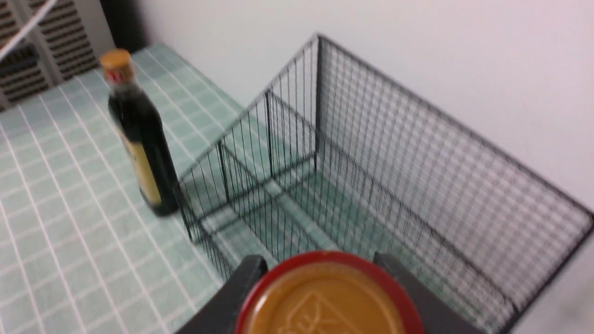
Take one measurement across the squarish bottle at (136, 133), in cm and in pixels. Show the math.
Physical span ≈ 5.3 cm
Edges: (121, 139), (161, 124)
Apparent span = √((161 − 121)² + (139 − 124)²) = 43 px
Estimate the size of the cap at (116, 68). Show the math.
Physical span ≈ 3.8 cm
Edges: (113, 50), (120, 83)
Apparent span = √((120 − 113)² + (83 − 50)²) = 34 px
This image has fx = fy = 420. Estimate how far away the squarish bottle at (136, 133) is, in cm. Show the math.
Distance = focal length × physical span ÷ apparent span = 420 × 5.3 ÷ 43 = 51.8 cm
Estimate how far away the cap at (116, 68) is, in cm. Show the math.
Distance = focal length × physical span ÷ apparent span = 420 × 3.8 ÷ 34 = 46.9 cm
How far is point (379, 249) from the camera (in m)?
0.609
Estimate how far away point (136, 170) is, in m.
0.577
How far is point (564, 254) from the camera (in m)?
0.380
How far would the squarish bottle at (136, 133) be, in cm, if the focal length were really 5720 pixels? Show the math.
Distance = focal length × physical span ÷ apparent span = 5720 × 5.3 ÷ 43 = 705.0 cm
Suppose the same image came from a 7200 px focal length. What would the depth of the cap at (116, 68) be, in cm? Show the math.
Distance = focal length × physical span ÷ apparent span = 7200 × 3.8 ÷ 34 = 804.7 cm
